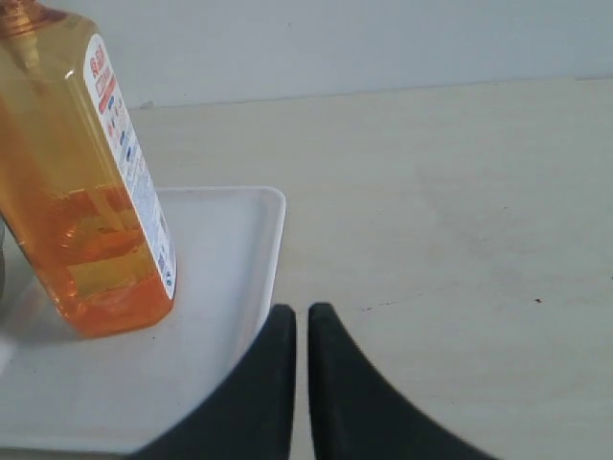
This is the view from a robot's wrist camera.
The depth gap between point column 477, row 391 and the farther point column 415, row 68 is 37.2 cm.
From the lens, point column 510, row 378 is about 30.0 cm away.
Point column 167, row 243 is at a depth of 37.0 cm.
Of the pair point column 125, row 123 and point column 380, row 230, the one farther out is point column 380, row 230.
The Euclidean distance from point column 167, row 243 to point column 125, row 123 measures 10.0 cm.
